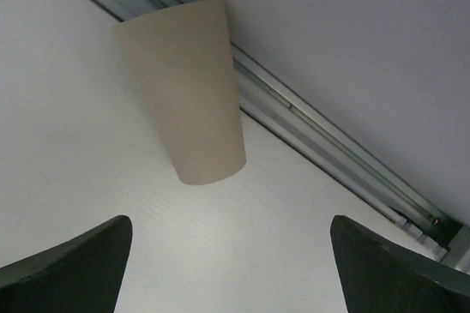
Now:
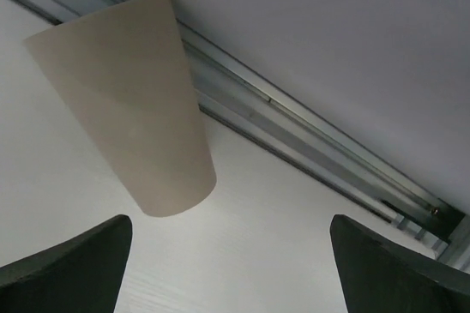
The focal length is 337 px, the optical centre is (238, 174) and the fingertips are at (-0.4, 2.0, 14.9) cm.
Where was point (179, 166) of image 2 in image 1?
[218, 142]
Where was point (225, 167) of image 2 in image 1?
[253, 153]
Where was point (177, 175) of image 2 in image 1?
[214, 149]
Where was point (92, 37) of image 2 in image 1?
[162, 26]
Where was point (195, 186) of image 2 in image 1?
[227, 162]
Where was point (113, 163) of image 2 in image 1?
[161, 133]
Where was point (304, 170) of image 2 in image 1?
[318, 168]
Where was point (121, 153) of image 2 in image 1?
[171, 126]
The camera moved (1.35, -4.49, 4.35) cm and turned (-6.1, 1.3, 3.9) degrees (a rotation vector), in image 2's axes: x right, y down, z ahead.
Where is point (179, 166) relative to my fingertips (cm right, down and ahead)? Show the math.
Match in image 1: (218, 142)
Lens distortion: small
With the camera's turn undone = (218, 142) rotated by (6.1, -1.3, -3.9) degrees = (207, 107)
Parallax in y = 107 − 166 = -59 px
Pixels from centre = 107 − 174 = -67 px
Depth = (focal length × move down − pixels from centre × move ahead) / parallax = (337 × (-4.49) − (-67) × 4.35) / (-59) = (-1513.13 − (-291.45)) / (-59) = -1221.68 / (-59) = 20.7 cm
Right of the camera = (x − centre x) × depth / focal length = (179 − 238) × 20.7 / 337 = -3.6 cm
Down from the camera = (y − centre y) × depth / focal length = (166 − 174) × 20.7 / 337 = -0.5 cm
From the fingertips = (right, down, depth) − fingertips = (-3.6, -0.5, 20.7) − (-0.4, 2.0, 14.9) = (-3.2, -2.5, 5.8) cm
Between the fingers? no
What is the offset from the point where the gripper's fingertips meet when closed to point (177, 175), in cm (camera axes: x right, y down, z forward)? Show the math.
Match in image 1: (214, 149)
Lens distortion: small
With the camera's turn undone = (214, 149) rotated by (6.1, -1.3, -3.9) degrees = (203, 114)
Parallax in y = 114 − 175 = -61 px
Pixels from centre = 114 − 174 = -60 px
Depth = (focal length × move down − pixels from centre × move ahead) / parallax = (337 × (-4.49) − (-60) × 4.35) / (-61) = (-1513.13 − (-261)) / (-61) = -1252.13 / (-61) = 20.5 cm
Right of the camera = (x − centre x) × depth / focal length = (177 − 238) × 20.5 / 337 = -3.7 cm
Down from the camera = (y − centre y) × depth / focal length = (175 − 174) × 20.5 / 337 = 0.1 cm
From the fingertips = (right, down, depth) − fingertips = (-3.7, 0.1, 20.5) − (-0.4, 2.0, 14.9) = (-3.3, -1.9, 5.6) cm
Between the fingers? no
